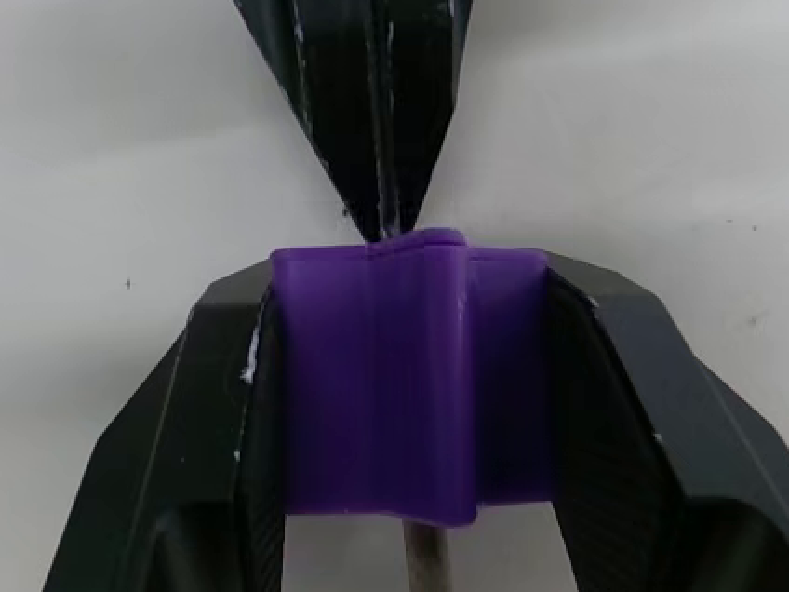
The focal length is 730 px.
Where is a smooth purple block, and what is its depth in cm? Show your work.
Position in the image: (415, 375)
Opposite edges: (408, 235), (414, 518)
Apparent span = √((414 − 408)² + (518 − 235)²) = 283 px
Real span ≈ 2.9 cm
Distance from the camera = focal length × real span / apparent span = 730 × 2.9 / 283 = 7.5 cm
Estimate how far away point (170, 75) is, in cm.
10.9
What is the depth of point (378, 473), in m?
0.078
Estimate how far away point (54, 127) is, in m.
0.108
